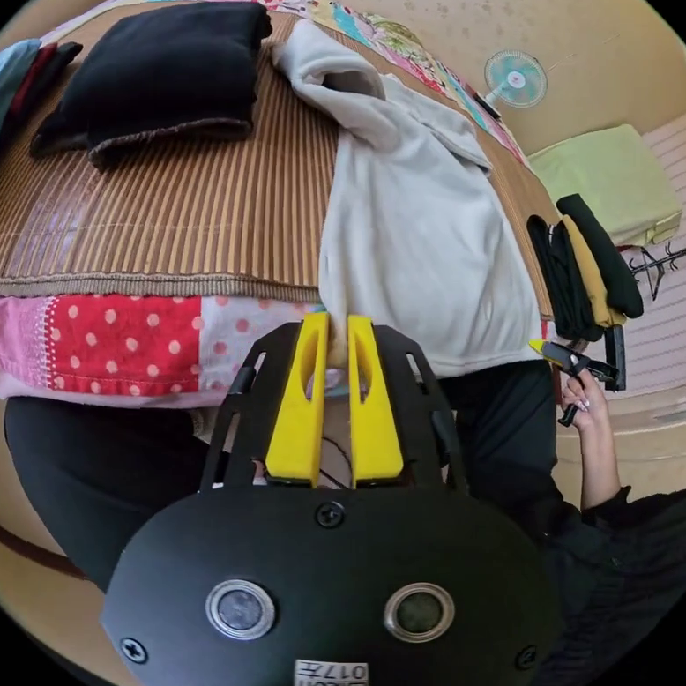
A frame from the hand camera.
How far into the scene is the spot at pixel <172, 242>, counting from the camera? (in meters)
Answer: 0.141 m.
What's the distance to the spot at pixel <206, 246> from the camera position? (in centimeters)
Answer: 15.2 cm.
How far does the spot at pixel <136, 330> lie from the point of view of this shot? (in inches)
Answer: 4.9 in.
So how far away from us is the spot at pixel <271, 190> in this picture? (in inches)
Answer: 7.1 in.
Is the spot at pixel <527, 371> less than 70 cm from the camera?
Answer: Yep.
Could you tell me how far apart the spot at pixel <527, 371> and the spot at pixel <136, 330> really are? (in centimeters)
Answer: 61.1 cm.
